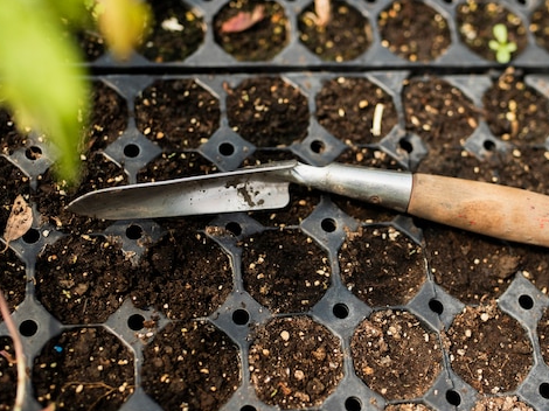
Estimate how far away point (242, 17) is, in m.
0.62
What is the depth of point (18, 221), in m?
0.54
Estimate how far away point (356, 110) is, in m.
0.60
